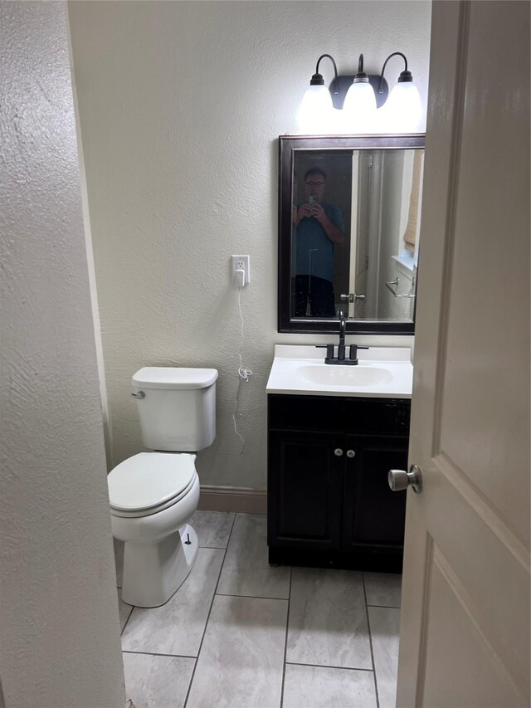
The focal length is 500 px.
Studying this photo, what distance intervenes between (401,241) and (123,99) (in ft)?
4.45

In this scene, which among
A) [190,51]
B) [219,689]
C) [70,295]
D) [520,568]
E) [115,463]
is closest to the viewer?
[520,568]

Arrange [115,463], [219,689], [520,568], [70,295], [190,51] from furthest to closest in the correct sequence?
1. [115,463]
2. [190,51]
3. [219,689]
4. [70,295]
5. [520,568]

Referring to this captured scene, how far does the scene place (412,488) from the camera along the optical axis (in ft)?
3.50

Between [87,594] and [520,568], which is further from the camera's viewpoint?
[87,594]

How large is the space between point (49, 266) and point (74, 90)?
1.66 metres

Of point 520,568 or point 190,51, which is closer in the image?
point 520,568

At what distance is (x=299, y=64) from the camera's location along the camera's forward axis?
207 centimetres

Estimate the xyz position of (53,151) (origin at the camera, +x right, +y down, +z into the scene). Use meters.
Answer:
(-0.37, -0.35, 0.86)

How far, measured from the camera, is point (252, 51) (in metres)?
2.07

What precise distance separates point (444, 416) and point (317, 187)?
1506mm

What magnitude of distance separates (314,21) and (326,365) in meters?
1.43

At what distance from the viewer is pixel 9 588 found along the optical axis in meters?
0.76

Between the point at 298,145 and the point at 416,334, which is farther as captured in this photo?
the point at 298,145

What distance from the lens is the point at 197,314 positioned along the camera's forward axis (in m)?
2.35

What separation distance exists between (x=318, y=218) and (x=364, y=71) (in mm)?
610

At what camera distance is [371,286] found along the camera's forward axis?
87.5 inches

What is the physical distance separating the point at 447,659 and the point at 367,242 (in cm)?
165

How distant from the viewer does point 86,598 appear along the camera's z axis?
41.6 inches

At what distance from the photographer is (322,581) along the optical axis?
205cm

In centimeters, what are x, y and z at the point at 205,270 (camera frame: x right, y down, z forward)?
(-28, -38, 229)

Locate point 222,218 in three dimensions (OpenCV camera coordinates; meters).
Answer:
(-0.19, -0.61, 2.24)

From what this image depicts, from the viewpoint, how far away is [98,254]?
2.33 m
